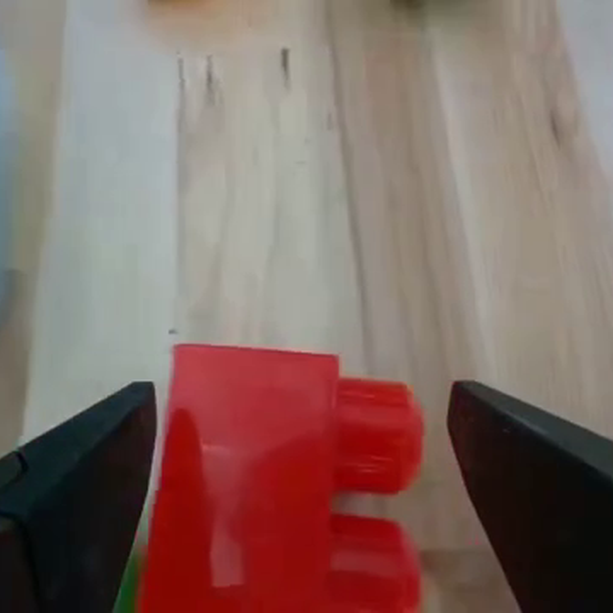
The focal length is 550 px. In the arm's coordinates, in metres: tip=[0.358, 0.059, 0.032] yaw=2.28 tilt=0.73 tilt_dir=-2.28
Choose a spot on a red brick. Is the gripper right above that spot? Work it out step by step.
Red brick: at (274, 486)
Going straight down, the gripper lands at: (314, 416)
Offset right in the image ~ -0.010 m
Offset up in the image ~ -0.014 m
Image right, in the arm's axes = (cos(yaw), sin(yaw)) = (cos(2.28), sin(2.28)) = (-0.651, 0.759)
Image up, in the arm's axes = (-sin(yaw), cos(yaw)) = (-0.759, -0.651)
Move = offset right * image right + offset up * image up = -0.010 * (-0.651, 0.759) + (-0.014) * (-0.759, -0.651) = (0.017, 0.002) m
Goal = tip + move = (0.358, 0.059) + (0.017, 0.002) = (0.375, 0.061) m
Length of the move = sqrt(0.017**2 + 0.002**2) = 0.017 m
Lined up (within 0.02 m)? 0.017 < 0.02, so yes
